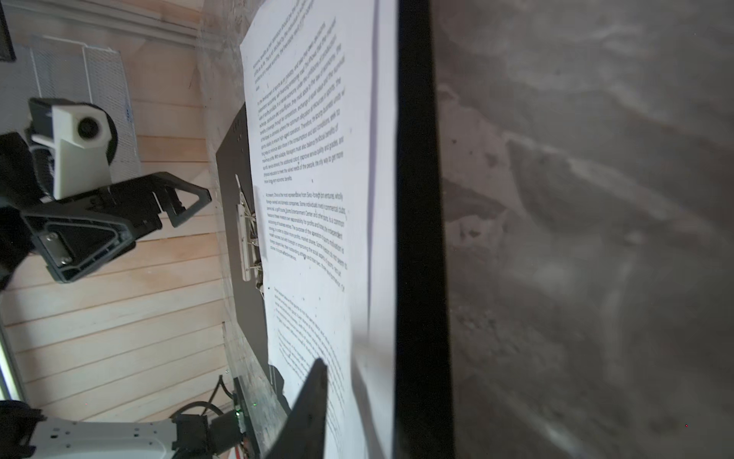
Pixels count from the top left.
Quick check: how far is the spot at (397, 399) from the spot at (287, 358) in mm? Reply in plain English.
It comes to 192 mm.

Guess how far the spot at (169, 405) is from the lens. Answer in mm. Reply in plain English.
768 mm.

Estimate how far the spot at (91, 239) lies from the spot at (616, 386) in the physical scene. Answer in mm. Reply in plain English.
I'd say 335 mm.

If I'm looking through this camera, how far away is the spot at (397, 399) in mm? Reply in plain English.
The spot at (397, 399) sits about 72 mm away.

I'd like to know the distance between the spot at (169, 405) and the spot at (179, 380). Answer in mm. Reply in plain English.
Approximately 75 mm.

Is the spot at (287, 358) less than 330 mm away from where the picture was taken? Reply YES or NO.
YES

